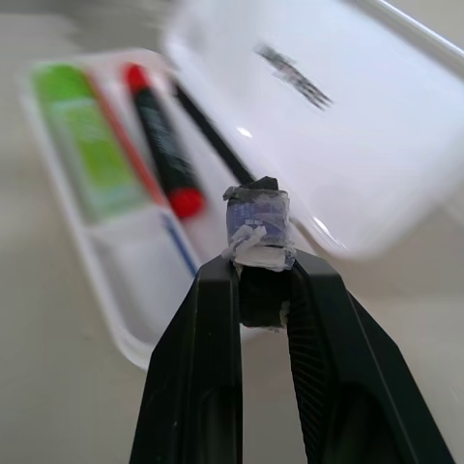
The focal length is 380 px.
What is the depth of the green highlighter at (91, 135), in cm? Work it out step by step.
True size ≈ 2.7 cm
Edges: (61, 148), (110, 128)
Apparent size = √((110 - 61)² + (148 - 128)²) = 53 px
Depth = focal length × true size / apparent size = 380 × 2.7 / 53 = 19.4 cm
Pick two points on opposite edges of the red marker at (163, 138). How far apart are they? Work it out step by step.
True size ≈ 1.5 cm
Edges: (149, 145), (174, 134)
Apparent size = √((174 - 149)² + (145 - 134)²) = 27 px
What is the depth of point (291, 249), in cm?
8.7
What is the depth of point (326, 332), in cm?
6.4
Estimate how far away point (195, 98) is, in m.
0.235
